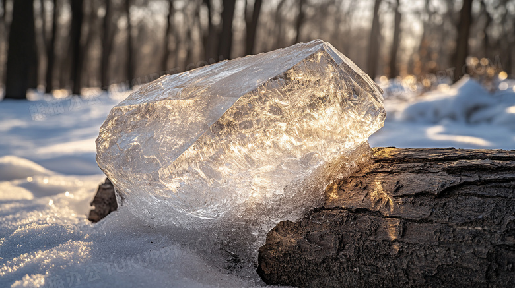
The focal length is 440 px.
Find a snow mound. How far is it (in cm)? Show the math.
Location: (456, 105)
Edges: (402, 113), (500, 101)
Apparent span = sqrt((500 - 402)**2 + (113 - 101)**2) = 99 px
Real span ~ 49.8 cm
Depth = focal length * real span / apparent span = 440 * 49.8 / 99 = 221.3 cm
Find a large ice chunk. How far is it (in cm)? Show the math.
Location: (239, 137)
Edges: (106, 172), (381, 97)
Apparent span = sqrt((381 - 106)**2 + (172 - 97)**2) = 285 px
Real span ~ 44.2 cm
Depth = focal length * real span / apparent span = 440 * 44.2 / 285 = 68.2 cm
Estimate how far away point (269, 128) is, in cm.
66.0
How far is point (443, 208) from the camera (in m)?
0.618
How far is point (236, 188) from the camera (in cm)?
66.5
